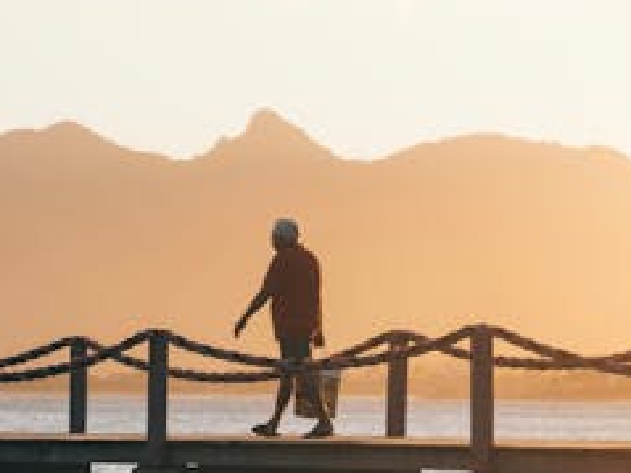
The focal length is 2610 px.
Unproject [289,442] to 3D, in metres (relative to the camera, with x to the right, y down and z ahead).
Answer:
(-0.26, 2.01, 25.41)

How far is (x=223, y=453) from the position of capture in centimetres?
2587

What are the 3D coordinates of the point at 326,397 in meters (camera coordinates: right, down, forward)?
(0.11, 1.62, 26.29)

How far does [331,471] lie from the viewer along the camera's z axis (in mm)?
27392

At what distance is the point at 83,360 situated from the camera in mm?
27240

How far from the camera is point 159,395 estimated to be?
25.6 metres

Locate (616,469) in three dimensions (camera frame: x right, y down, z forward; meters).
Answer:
(2.66, 2.06, 23.17)

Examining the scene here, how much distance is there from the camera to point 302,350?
26.3 m

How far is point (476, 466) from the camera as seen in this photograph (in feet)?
79.3

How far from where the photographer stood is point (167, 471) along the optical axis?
26.2 m

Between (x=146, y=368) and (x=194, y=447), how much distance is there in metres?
1.01

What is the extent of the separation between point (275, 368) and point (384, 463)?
1.60 metres

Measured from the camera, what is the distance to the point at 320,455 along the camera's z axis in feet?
83.1

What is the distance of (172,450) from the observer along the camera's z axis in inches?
1033
